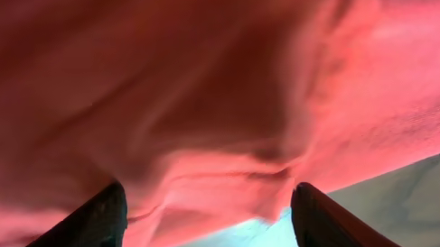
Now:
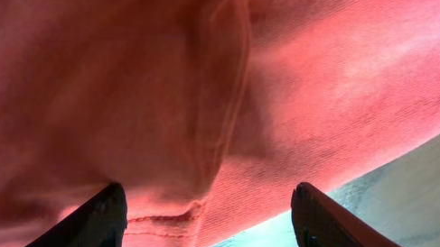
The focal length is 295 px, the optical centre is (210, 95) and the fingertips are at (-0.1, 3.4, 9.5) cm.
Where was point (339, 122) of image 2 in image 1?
[423, 104]
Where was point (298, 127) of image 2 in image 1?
[384, 104]
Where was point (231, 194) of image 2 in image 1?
[320, 159]
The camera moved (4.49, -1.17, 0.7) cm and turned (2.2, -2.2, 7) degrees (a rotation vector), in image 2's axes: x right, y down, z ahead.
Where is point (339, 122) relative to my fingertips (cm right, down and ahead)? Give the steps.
In image 1: (423, 104)
Lens distortion: small
Corrected for the turn = (423, 104) rotated by (-2.2, 2.2, -7) degrees = (441, 88)
Disparity in x = 441 − 339 = 102 px
Pixels from centre = 441 − 210 = 231 px
Depth = (focal length × move right − pixels from centre × move ahead) ÷ disparity = (295 × 4.49 − 231 × 0.7) ÷ 102 = (1324.55 − 161.7) ÷ 102 = 1162.85 ÷ 102 = 11.4 cm
Right of the camera = (x − centre x) × depth ÷ focal length = (339 − 210) × 11.4 ÷ 295 = 5.0 cm
Down from the camera = (y − centre y) × depth ÷ focal length = (122 − 95) × 11.4 ÷ 295 = 1.0 cm
Offset = (right, down, depth) − fingertips = (5.0, 1.0, 11.4) − (-0.1, 3.4, 9.5) = (5.1, -2.4, 1.9) cm
Would closing now pinch that exact spot? no
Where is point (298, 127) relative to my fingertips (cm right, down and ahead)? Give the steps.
In image 1: (384, 104)
Lens distortion: small
Corrected for the turn = (384, 104) rotated by (-2.2, 2.2, -7) degrees = (400, 93)
Disparity in x = 400 − 298 = 102 px
Pixels from centre = 400 − 210 = 190 px
Depth = (focal length × move right − pixels from centre × move ahead) ÷ disparity = (295 × 4.49 − 190 × 0.7) ÷ 102 = (1324.55 − 133) ÷ 102 = 1191.55 ÷ 102 = 11.7 cm
Right of the camera = (x − centre x) × depth ÷ focal length = (298 − 210) × 11.7 ÷ 295 = 3.5 cm
Down from the camera = (y − centre y) × depth ÷ focal length = (127 − 95) × 11.7 ÷ 295 = 1.3 cm
Offset = (right, down, depth) − fingertips = (3.5, 1.3, 11.7) − (-0.1, 3.4, 9.5) = (3.6, -2.1, 2.2) cm
Would closing now pinch that exact spot? no
